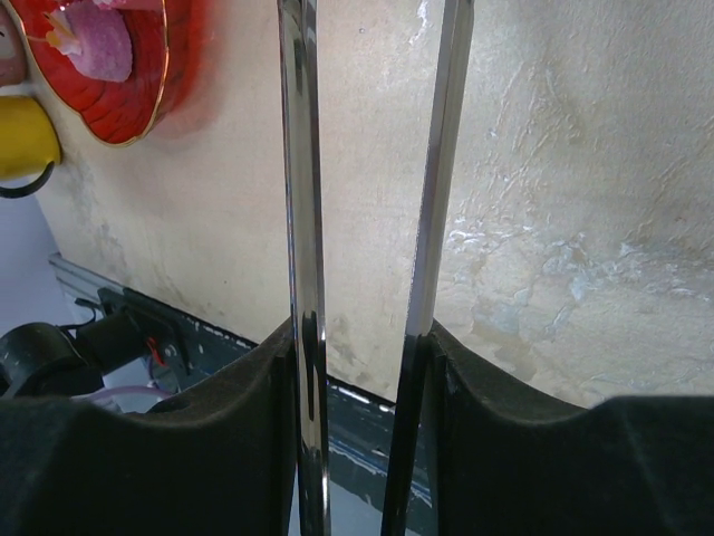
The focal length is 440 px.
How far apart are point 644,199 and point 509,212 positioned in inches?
2.04

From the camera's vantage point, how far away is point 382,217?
0.241m

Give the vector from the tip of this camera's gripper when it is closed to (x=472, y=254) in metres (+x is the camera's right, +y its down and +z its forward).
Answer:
(0.054, -0.026, 0.065)

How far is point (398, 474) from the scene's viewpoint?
12.7cm

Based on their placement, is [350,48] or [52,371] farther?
[52,371]

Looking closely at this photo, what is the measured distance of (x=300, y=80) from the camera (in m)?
0.093

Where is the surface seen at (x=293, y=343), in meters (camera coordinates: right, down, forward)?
(-0.018, 0.018, 0.112)

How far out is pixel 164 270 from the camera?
1.484ft

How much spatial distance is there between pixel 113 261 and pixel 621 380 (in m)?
0.554

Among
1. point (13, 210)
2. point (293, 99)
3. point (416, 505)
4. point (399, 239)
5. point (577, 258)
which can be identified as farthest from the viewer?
point (13, 210)

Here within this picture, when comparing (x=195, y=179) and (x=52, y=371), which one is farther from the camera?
(x=52, y=371)

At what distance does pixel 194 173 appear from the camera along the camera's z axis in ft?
1.122

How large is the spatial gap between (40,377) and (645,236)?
1.689ft

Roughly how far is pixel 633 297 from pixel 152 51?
1.110 ft

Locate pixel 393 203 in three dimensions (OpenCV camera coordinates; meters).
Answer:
(0.015, -0.037, 0.232)

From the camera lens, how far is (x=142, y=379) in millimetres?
622

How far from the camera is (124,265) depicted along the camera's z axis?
52.0 centimetres

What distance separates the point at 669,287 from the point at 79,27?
38.6 centimetres

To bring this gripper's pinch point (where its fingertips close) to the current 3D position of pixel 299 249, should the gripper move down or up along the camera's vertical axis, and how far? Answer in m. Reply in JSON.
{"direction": "up", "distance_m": 0.021}

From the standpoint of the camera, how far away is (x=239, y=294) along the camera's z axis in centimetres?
37.3

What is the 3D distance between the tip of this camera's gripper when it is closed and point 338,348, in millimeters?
170

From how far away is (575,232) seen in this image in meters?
0.179

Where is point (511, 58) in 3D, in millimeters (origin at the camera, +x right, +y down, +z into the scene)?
(57, -83, 168)

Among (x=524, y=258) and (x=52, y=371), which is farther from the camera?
(x=52, y=371)

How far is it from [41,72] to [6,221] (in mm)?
420

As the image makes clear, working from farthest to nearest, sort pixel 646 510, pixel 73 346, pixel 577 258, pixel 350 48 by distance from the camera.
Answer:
1. pixel 73 346
2. pixel 350 48
3. pixel 577 258
4. pixel 646 510

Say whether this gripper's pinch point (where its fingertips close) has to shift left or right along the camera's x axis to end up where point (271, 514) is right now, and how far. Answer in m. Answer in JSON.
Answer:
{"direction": "left", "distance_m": 0.017}
